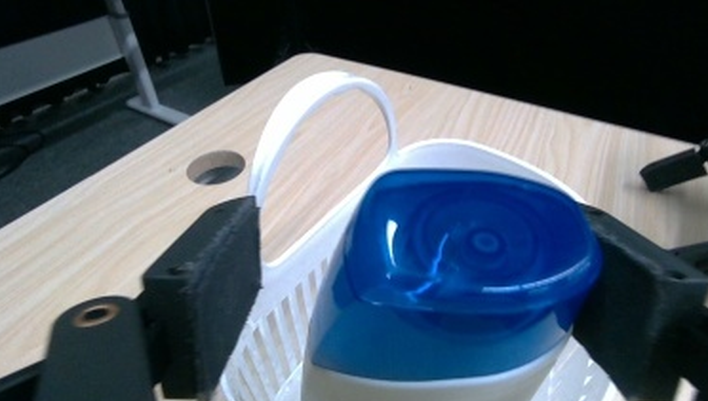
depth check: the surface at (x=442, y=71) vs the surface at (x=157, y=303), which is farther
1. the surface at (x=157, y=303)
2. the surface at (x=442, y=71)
2
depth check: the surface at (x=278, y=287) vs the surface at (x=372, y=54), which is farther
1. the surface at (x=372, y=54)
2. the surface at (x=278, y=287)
1
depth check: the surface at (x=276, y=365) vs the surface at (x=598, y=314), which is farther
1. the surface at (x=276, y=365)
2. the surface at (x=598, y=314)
1
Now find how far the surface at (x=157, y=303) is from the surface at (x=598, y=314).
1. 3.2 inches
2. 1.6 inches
1
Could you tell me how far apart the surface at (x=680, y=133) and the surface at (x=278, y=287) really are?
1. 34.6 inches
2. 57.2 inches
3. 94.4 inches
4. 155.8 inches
1
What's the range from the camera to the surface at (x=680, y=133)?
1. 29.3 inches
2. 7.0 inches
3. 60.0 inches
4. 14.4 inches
1
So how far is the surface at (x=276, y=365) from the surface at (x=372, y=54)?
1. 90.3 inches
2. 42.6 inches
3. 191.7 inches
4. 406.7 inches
2
